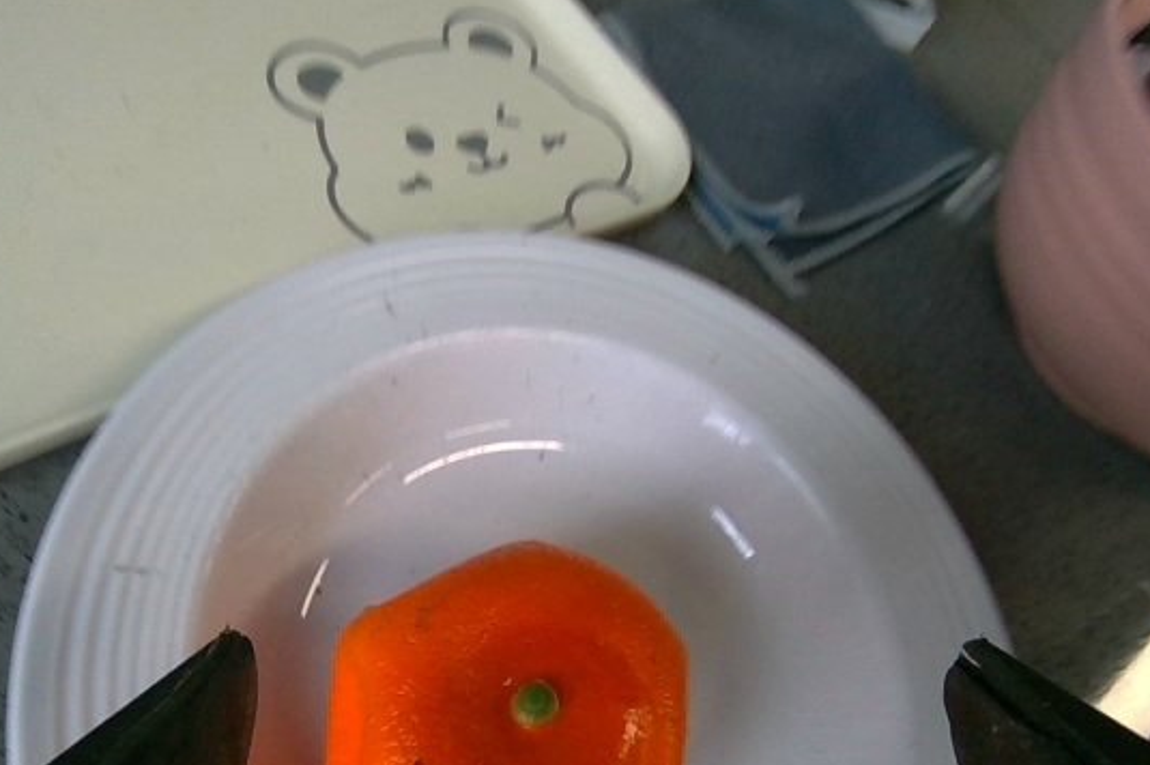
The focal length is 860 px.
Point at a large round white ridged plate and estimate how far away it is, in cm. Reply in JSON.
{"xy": [112, 579], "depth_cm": 15.8}
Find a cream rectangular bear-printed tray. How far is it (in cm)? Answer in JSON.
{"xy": [91, 170], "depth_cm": 23.7}
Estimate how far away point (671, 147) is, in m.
0.296
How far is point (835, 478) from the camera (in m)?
0.220
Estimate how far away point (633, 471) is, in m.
0.227
